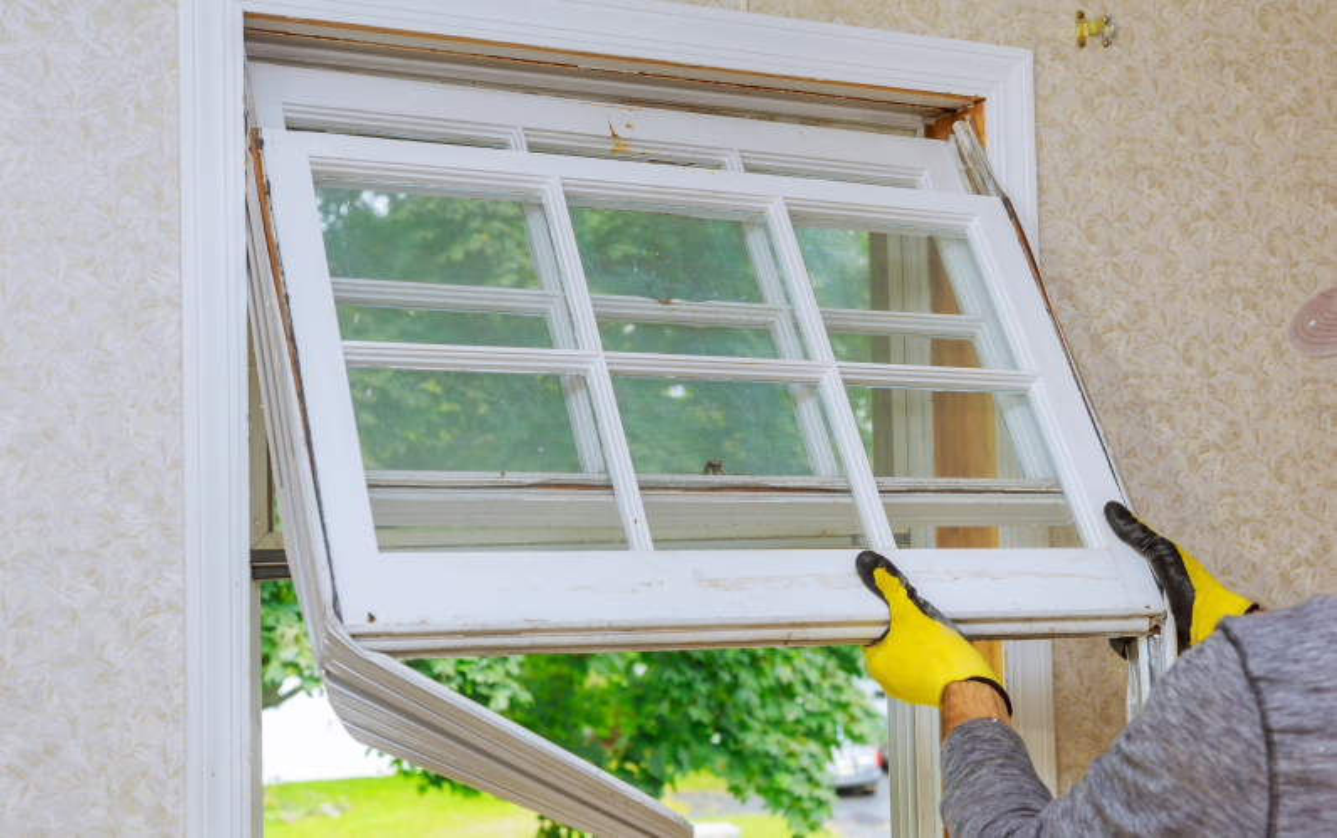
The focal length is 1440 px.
Prompt: Checking: how far is the white window sash at pixel (687,581) from my camera right now? I need it in m.
Response: From the viewpoint of this photo, the white window sash at pixel (687,581) is 1.3 m away.

Prompt: Is the separation between the glass pane at pixel (482,462) and the camera under 0.87 m?
Response: no

Prompt: Am I right that point (704,96) is closer to the camera than the yellow work glove at pixel (917,642), or not?
Response: no

Prompt: What's the z-distance of point (1183,66) from the camera? I need it in m.
Response: Point (1183,66) has a depth from the camera of 1.8 m.

Prompt: How far does point (449,202) lie from the point of view of this shot? I need it in m.
Response: Along the camera's viewing axis, point (449,202) is 1.4 m out.

Prompt: More than 2.2 m between the camera and point (509,252)?
Response: no

Prompt: Calculate the distance from the glass pane at pixel (482,462) to the yellow work glove at pixel (917,642). I need it in m.
Response: The 3D distance between the glass pane at pixel (482,462) and the yellow work glove at pixel (917,642) comes to 0.4 m.

